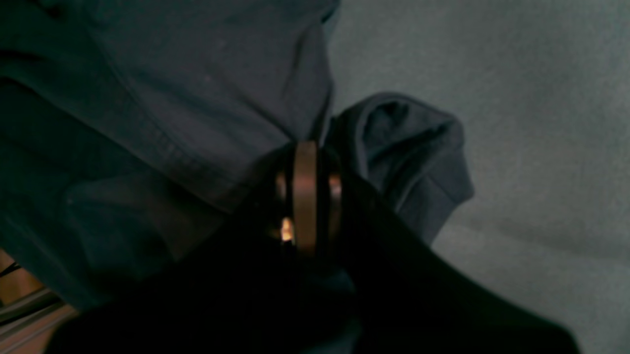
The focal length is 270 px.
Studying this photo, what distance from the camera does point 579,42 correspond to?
3.83 inches

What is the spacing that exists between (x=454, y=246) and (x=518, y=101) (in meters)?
0.067

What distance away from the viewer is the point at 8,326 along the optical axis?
0.939ft

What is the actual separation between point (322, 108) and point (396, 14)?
0.050m

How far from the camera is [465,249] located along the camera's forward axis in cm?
12.5

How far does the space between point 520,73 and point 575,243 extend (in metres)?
0.075

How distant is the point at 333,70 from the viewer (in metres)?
0.116

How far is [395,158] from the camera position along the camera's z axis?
110 millimetres

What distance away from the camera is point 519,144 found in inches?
4.33

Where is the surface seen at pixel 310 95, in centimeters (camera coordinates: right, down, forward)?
(-0.2, -3.6, 11.7)

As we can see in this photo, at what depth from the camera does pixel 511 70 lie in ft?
0.346

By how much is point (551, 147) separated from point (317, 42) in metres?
0.104

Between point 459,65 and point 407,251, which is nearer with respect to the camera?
point 407,251

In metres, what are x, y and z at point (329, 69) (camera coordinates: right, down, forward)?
(0.006, -0.046, 0.114)

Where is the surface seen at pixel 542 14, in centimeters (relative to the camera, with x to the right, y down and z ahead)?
(8.5, -6.1, 9.9)

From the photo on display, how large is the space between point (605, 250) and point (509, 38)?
3.75 inches

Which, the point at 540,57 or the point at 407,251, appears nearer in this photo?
the point at 407,251

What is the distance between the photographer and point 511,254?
0.120m

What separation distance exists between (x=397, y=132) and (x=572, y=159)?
0.070 metres

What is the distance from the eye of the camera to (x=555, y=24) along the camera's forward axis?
0.322 ft
